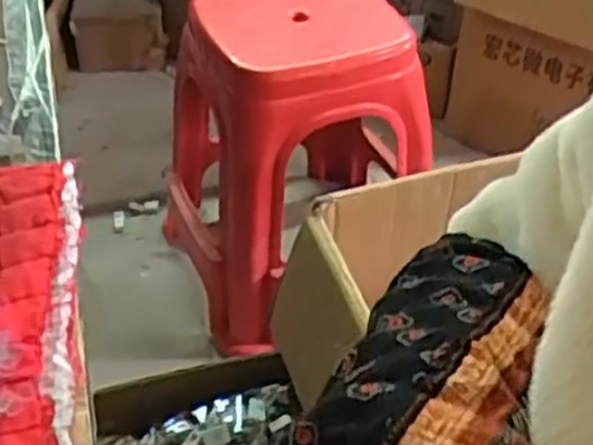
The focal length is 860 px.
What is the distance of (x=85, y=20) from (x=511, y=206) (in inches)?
72.61

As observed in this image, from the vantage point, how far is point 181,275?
1.529m

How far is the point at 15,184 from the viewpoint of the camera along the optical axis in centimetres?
53.3

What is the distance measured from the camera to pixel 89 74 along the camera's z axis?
6.450ft

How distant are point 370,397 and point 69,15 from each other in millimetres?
1933

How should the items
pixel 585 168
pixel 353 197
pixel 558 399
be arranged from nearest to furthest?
pixel 558 399 → pixel 585 168 → pixel 353 197

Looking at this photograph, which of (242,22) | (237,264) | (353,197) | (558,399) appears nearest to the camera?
(558,399)

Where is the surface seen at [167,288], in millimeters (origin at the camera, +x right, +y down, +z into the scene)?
(-225, 115, 1492)

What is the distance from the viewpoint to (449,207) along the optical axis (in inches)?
35.90

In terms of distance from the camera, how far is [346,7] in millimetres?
1283

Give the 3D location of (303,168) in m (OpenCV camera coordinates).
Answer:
(0.013, -0.105, 1.652)

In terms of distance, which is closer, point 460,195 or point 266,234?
point 460,195

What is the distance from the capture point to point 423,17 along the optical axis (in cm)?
200.6

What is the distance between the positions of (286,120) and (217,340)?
16.11 inches

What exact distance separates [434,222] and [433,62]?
3.263ft

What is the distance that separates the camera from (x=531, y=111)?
162.3cm

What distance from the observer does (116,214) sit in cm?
159.3

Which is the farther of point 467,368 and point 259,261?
point 259,261

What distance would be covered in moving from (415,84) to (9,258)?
2.724ft

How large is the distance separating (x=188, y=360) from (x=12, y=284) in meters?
0.938

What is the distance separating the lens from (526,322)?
0.312 m

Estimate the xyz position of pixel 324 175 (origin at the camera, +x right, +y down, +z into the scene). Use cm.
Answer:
(5.6, -9.3, 169.7)

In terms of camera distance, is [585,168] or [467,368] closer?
[467,368]
